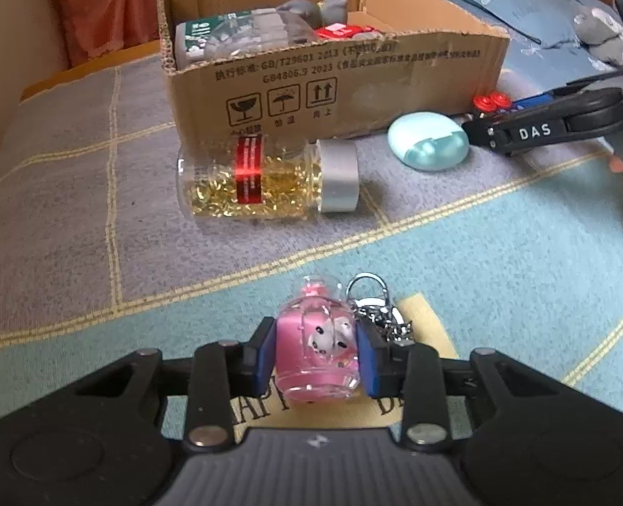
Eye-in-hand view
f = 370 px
> Quick check: how far is the bed @ (73, 183) from the surface at (523, 87), in mm?
441mm
> If I drew a straight line from the surface at (509, 88) to the surface at (82, 239), how long would it be, in mm?
407mm
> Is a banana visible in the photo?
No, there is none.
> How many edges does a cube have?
Twelve edges.
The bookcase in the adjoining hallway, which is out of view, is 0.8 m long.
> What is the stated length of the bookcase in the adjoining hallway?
The stated length of the bookcase is 0.8 m.
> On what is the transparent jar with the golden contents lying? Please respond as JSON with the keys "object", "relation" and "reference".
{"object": "transparent jar", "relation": "on", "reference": "patterned fabric"}
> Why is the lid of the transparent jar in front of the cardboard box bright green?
The lid of that jar is not bright green; it is silver-grey.
